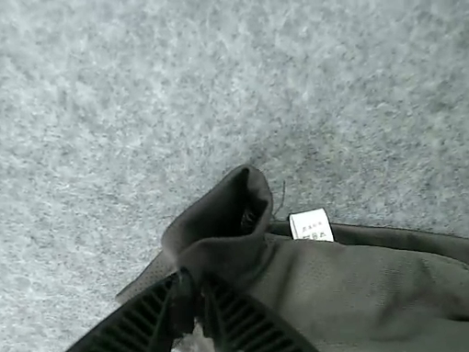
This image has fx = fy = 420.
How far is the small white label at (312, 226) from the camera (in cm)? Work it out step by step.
Actual size ≈ 1.6 cm
Edges: (290, 231), (329, 224)
Apparent size = √((329 − 290)² + (231 − 224)²) = 40 px
Distance from the camera = focal length × actual size ÷ apparent size = 420 × 1.6 ÷ 40 = 16.8 cm
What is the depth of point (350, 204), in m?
0.16
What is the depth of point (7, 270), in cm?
17.1
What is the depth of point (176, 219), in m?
0.15
